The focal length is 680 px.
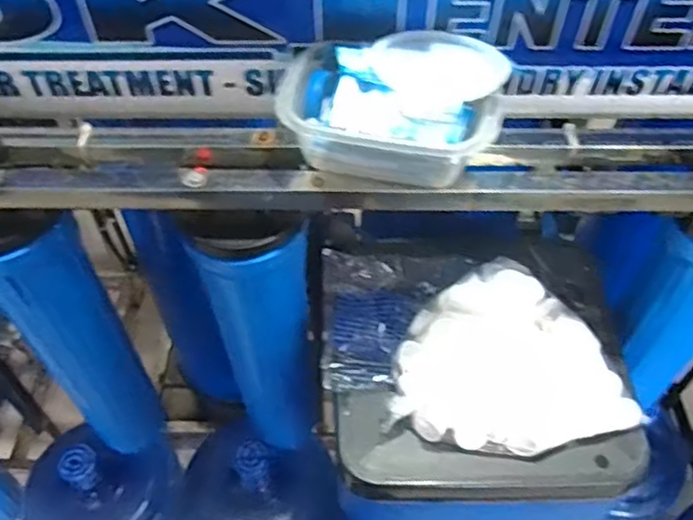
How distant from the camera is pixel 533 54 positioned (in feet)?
2.02

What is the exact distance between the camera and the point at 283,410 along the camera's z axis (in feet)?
3.27

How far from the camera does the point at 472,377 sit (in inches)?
27.42

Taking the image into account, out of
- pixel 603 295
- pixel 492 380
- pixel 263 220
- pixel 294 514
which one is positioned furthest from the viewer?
pixel 294 514

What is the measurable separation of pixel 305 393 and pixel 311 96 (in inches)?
20.99

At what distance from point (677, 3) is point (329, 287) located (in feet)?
1.50

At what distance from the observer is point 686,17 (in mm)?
582

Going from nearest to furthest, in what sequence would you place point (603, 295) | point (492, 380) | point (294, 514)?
point (492, 380) < point (603, 295) < point (294, 514)

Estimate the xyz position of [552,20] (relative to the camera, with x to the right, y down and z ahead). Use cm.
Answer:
(18.0, -20.9, 58.8)

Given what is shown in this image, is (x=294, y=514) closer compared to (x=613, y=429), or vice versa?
(x=613, y=429)

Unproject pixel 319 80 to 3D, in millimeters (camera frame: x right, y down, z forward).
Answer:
(-24, -155, 586)

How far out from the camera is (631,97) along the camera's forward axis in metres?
0.65

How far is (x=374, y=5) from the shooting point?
605 mm

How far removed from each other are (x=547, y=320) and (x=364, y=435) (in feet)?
0.76

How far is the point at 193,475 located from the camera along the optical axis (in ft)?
3.60

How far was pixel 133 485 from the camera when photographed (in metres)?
1.08

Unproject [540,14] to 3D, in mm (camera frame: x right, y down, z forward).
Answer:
(168, -212, 584)

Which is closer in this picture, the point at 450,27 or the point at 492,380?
the point at 450,27

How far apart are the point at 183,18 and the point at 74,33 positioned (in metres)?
0.10

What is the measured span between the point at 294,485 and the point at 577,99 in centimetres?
76.4

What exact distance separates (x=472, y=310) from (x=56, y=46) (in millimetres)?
481

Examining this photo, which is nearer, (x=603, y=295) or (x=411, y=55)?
(x=411, y=55)

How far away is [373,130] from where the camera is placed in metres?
0.53
